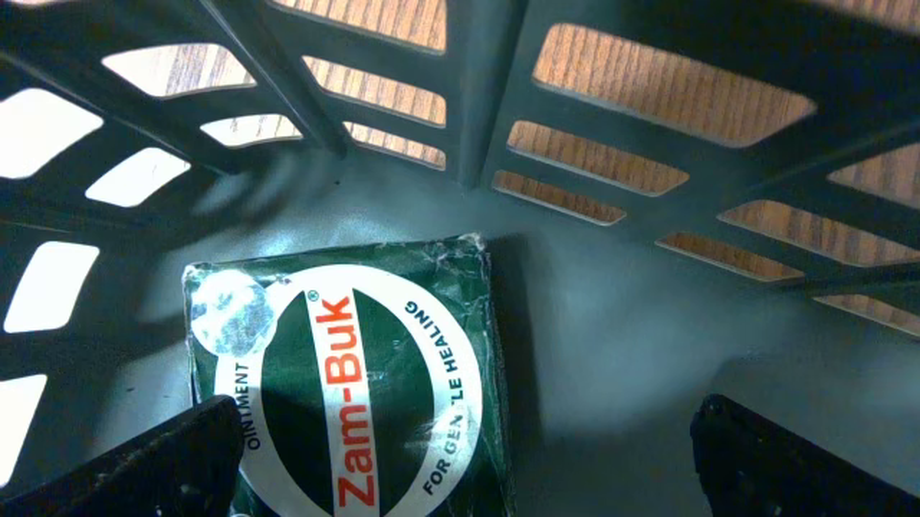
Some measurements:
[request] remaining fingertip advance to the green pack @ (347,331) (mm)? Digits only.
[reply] 9
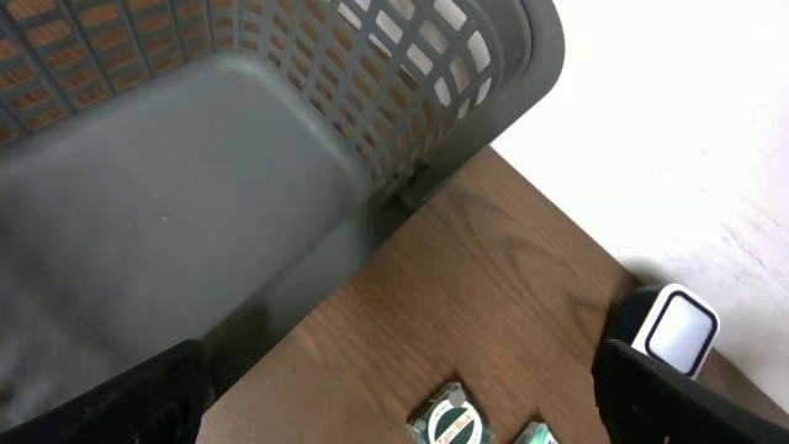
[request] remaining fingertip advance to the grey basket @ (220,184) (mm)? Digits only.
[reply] 278
